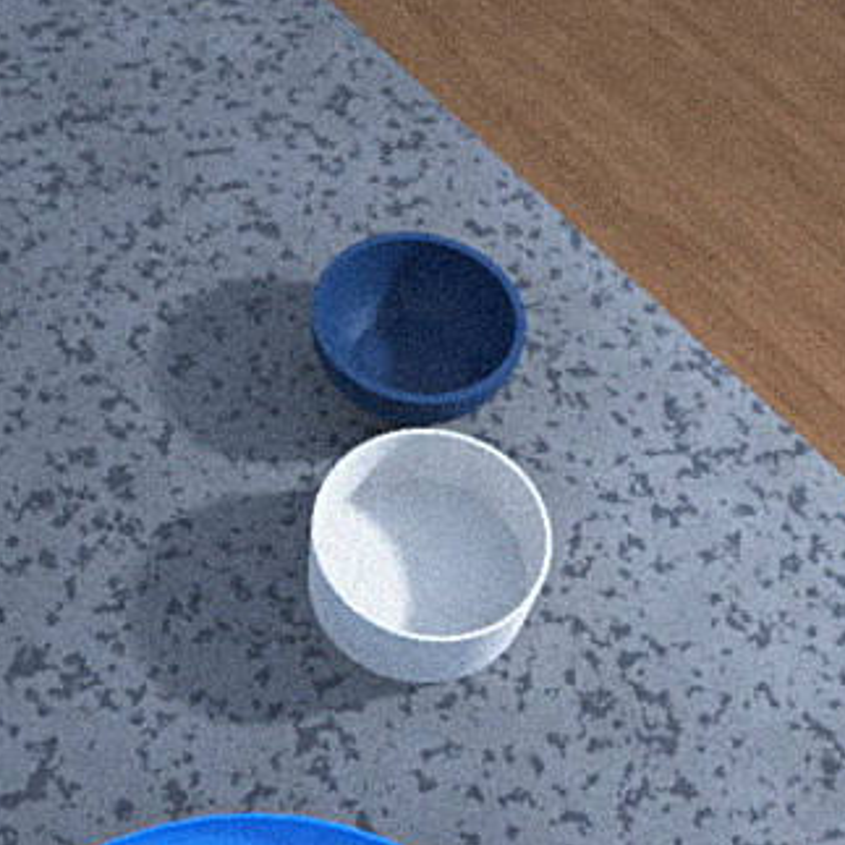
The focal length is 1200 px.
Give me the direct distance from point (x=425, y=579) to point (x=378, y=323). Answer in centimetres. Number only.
13.4
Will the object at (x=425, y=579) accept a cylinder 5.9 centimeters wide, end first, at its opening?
yes
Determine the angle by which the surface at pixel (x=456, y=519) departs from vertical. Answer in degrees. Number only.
90
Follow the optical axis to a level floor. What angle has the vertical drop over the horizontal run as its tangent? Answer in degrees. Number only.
55
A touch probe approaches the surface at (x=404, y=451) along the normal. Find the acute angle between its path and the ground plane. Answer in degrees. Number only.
0
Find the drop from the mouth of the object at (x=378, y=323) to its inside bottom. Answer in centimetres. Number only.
3.6
